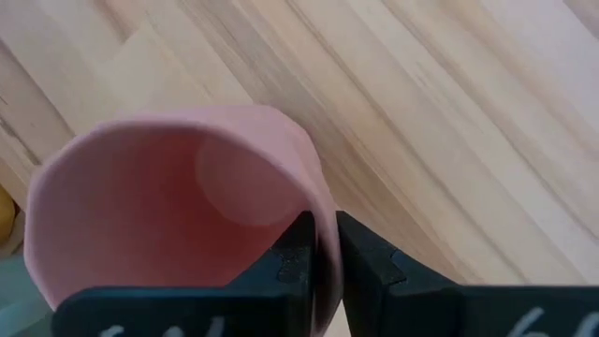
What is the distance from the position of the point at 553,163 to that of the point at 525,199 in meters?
0.02

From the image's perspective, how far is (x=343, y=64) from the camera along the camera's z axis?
0.17m

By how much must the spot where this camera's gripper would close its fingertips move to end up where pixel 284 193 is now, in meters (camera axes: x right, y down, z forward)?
(-0.018, -0.006, 0.054)

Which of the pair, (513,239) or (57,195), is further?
(513,239)

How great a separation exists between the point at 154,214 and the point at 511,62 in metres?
0.18

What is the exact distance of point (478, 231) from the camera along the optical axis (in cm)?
16.0

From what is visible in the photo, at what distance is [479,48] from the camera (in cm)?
15.1

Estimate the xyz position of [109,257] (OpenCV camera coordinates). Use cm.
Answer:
(-6.9, 3.2, 11.1)

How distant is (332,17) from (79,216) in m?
0.15

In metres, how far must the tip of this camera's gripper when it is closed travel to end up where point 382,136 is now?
0.08

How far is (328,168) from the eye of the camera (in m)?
0.17

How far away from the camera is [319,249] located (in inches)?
3.40

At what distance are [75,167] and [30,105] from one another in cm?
18.0

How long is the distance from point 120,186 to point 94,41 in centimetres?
13.9

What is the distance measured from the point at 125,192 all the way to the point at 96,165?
0.02m

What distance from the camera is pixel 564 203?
0.491ft

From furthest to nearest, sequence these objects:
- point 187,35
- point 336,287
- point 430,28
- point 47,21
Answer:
point 47,21 → point 187,35 → point 430,28 → point 336,287

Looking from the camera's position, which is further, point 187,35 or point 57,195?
point 187,35

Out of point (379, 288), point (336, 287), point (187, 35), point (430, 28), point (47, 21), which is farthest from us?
point (47, 21)

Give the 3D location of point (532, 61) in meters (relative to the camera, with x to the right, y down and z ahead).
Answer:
(0.113, -0.053, 0.146)

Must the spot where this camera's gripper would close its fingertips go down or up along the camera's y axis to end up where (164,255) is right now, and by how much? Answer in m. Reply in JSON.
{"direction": "down", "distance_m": 0.018}

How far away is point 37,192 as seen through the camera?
84 mm

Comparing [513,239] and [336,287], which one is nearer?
[336,287]

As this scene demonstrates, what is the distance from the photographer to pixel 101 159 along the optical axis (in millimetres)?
99

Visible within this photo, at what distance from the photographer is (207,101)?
185 mm

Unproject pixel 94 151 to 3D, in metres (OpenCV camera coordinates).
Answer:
(-0.063, -0.006, 0.093)

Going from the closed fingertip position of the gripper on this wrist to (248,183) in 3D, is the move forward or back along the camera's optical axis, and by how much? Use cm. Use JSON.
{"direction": "forward", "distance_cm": 5.6}
